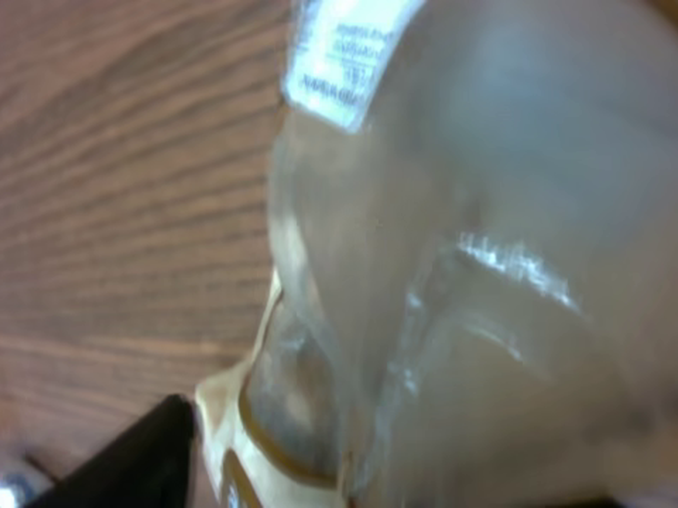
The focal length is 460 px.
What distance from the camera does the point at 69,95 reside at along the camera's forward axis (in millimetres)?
184

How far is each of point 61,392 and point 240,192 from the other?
0.170 metres

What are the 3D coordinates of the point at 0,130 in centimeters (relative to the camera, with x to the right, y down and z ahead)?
(-15.5, -5.7, 20.8)

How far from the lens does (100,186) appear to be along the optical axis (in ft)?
0.625

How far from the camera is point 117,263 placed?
0.649ft

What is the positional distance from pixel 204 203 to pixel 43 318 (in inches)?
5.09

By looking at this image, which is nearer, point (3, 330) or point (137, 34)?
point (137, 34)

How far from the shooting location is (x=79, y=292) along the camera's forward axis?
214mm

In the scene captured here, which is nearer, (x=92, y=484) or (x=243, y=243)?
(x=92, y=484)

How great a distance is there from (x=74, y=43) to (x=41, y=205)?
7.6 cm

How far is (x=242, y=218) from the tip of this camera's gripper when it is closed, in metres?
0.091

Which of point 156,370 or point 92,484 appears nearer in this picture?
point 92,484

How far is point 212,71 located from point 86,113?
0.066 metres

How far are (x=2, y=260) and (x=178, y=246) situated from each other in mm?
123

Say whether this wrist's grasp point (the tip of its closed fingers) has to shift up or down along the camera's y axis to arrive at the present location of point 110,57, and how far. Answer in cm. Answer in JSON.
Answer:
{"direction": "up", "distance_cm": 10.9}

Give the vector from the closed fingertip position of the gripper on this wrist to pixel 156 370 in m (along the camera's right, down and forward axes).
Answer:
(-0.082, 0.018, 0.111)

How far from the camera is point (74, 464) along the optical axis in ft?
0.845

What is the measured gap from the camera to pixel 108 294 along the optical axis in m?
0.206

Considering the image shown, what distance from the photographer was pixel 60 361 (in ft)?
0.774

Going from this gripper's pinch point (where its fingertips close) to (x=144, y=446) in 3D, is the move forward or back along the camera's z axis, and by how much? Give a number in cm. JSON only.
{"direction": "back", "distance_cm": 2.6}

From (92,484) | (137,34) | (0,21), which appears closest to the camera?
(92,484)

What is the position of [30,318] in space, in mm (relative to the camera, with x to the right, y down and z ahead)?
(-161, 34, 237)

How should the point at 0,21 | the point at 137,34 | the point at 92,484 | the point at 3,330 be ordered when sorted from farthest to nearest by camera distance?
the point at 3,330, the point at 0,21, the point at 137,34, the point at 92,484

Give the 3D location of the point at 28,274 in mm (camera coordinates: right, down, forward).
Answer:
(-155, 10, 227)

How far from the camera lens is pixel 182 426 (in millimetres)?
85

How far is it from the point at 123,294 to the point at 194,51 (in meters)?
0.109

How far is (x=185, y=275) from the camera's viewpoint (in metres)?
0.183
